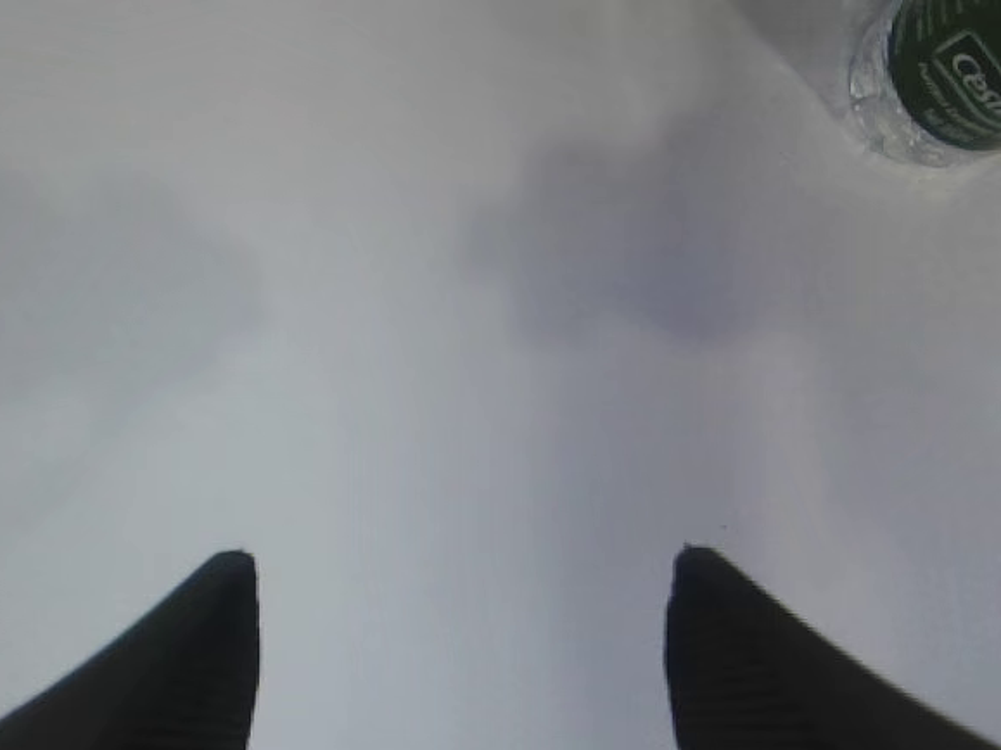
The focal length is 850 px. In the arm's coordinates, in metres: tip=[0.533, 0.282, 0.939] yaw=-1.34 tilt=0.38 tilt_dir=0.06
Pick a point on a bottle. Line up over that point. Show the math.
Bottle: pixel (925, 68)
Going straight down, the gripper lands at: (421, 486)
Offset right in the picture ≈ 0.144 m
Offset up in the picture ≈ 0.127 m
Picture right, in the arm's axes = (cos(yaw), sin(yaw)) = (cos(-1.34), sin(-1.34)) = (0.229, -0.973)
Picture up, in the arm's axes = (-sin(yaw), cos(yaw)) = (0.973, 0.229)
Move = offset right × picture right + offset up × picture up = 0.144 × (0.229, -0.973) + 0.127 × (0.973, 0.229) = (0.157, -0.111) m
New position = tip + move = (0.533, 0.282) + (0.157, -0.111) = (0.690, 0.171) m
Distance to move = √(0.157² + (-0.111)²) = 0.192 m
Lined up to begin with (within 0.02 m)? 0.192 ≥ 0.02, so no
